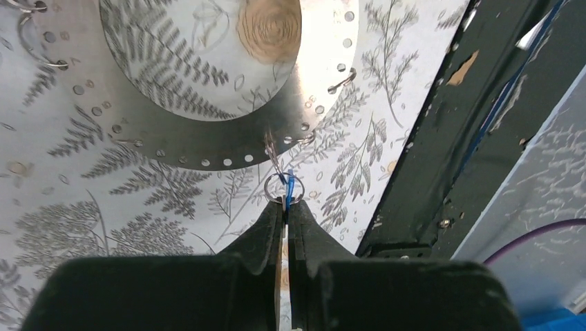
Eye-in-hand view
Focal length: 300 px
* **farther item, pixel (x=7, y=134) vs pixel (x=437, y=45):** pixel (x=437, y=45)
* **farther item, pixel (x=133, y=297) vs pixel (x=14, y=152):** pixel (x=14, y=152)
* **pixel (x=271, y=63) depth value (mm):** 165
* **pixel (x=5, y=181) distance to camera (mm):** 162
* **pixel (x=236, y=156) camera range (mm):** 184
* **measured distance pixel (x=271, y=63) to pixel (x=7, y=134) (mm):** 141
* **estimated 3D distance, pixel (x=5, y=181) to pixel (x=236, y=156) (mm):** 126
